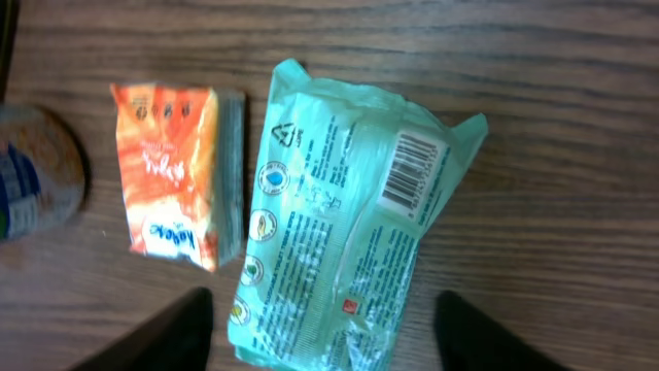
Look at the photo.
Say the depth of the surface at (179,318). Measure in cm. Roughly is fine.
Answer:
7
Say the depth of the surface at (79,134). Measure in cm. Roughly is fine.
Answer:
17
Say the depth of the surface at (321,86). Measure in cm. Roughly is fine.
Answer:
13
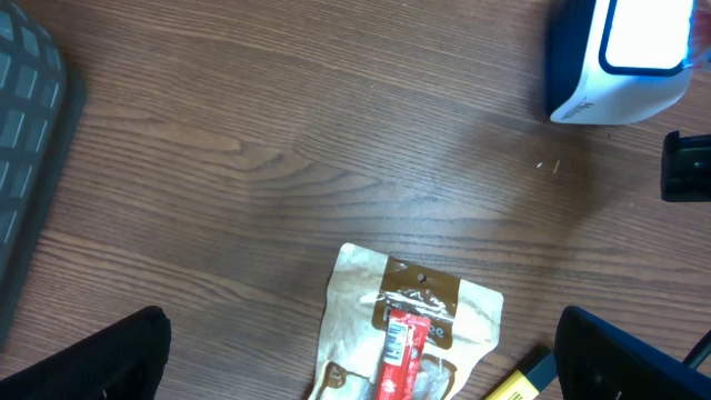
Say the depth of the surface at (607,181). Measure in cm. Roughly is fine.
Answer:
34
Say the depth of the surface at (200,93). Measure in cm. Roughly is fine.
Answer:
33
Say the depth of the surface at (54,240). Measure in cm. Roughly is fine.
Answer:
32
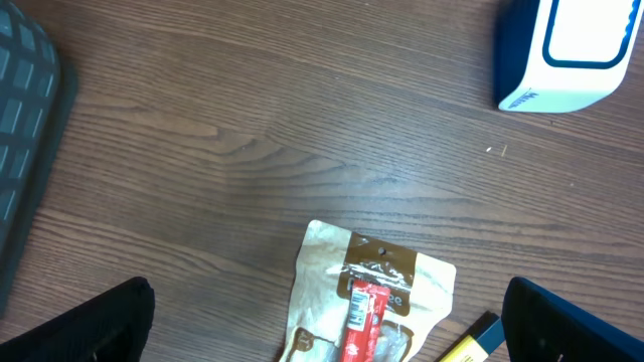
Say the depth of the surface at (27,145). Measure in cm. Roughly is fine.
Answer:
28
Say the depth of the surface at (313,103). Measure in cm. Roughly is fine.
Answer:
33
Say the depth of the surface at (303,78). Measure in cm. Roughly is fine.
Answer:
33
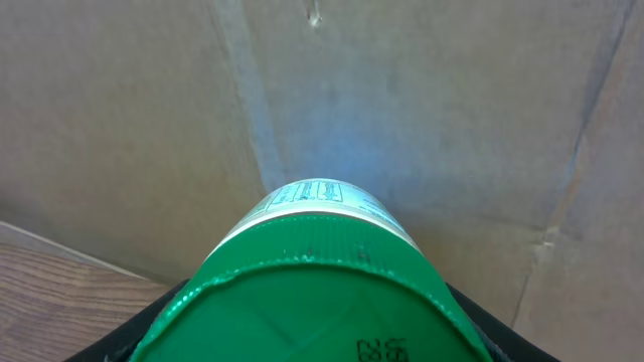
Say the depth of the surface at (134,266). Measure in cm. Roughly is fine.
Answer:
33
Say the depth of the surface at (445,57). Measure in cm. Roughly is fine.
Answer:
12
Say the depth of the surface at (171,245). Measure in cm. Roughly is fine.
Answer:
28
